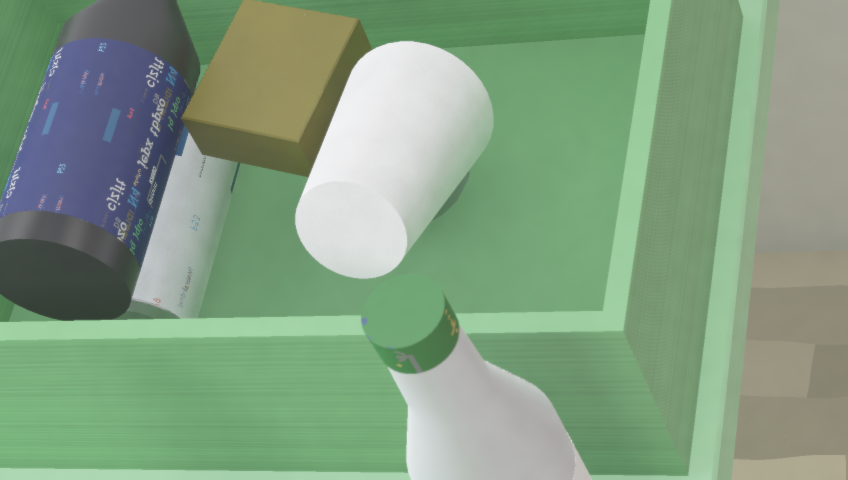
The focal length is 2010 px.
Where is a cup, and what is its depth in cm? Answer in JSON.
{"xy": [392, 157], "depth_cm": 84.9}
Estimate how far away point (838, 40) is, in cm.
147.5
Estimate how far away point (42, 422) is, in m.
0.948
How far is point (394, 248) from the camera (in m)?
0.847
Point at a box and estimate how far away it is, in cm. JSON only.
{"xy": [274, 86], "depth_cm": 94.3}
